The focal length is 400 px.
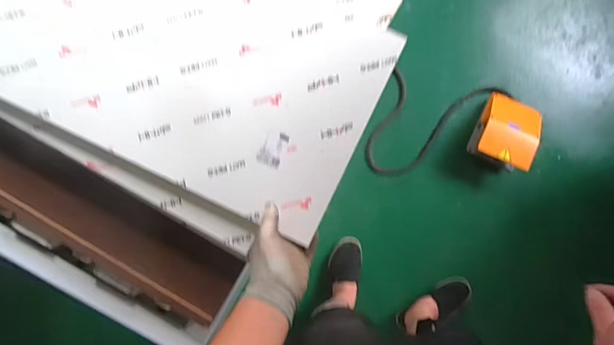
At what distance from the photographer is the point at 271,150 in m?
0.596

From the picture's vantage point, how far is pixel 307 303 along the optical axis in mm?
1285

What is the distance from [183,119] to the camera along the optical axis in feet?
1.997

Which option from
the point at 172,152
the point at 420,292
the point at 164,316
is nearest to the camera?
the point at 172,152

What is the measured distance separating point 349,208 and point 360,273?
0.718ft

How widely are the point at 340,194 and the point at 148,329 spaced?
0.789m

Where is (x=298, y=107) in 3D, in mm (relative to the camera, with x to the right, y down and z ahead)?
(-12, -98, 601)

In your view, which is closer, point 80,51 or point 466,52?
point 80,51

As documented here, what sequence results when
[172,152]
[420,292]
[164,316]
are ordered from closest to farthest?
1. [172,152]
2. [164,316]
3. [420,292]

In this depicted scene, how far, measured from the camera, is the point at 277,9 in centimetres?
61.6

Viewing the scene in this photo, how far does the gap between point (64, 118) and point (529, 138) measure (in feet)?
4.128

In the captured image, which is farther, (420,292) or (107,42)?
(420,292)

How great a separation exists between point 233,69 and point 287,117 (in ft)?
0.364

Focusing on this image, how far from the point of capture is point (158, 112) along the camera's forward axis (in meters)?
0.613

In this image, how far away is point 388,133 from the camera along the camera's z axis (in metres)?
1.381

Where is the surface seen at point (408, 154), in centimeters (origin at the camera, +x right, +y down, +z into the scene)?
(35.6, -6.1, 137.5)

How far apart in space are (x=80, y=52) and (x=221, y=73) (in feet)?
0.721

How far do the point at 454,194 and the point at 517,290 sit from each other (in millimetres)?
395

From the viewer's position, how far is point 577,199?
126.8cm

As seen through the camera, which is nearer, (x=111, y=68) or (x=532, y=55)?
(x=111, y=68)

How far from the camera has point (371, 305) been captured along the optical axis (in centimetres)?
135.6

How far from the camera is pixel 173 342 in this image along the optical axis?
0.690 metres

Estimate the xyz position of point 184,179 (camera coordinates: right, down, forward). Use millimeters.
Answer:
(-181, 10, 598)
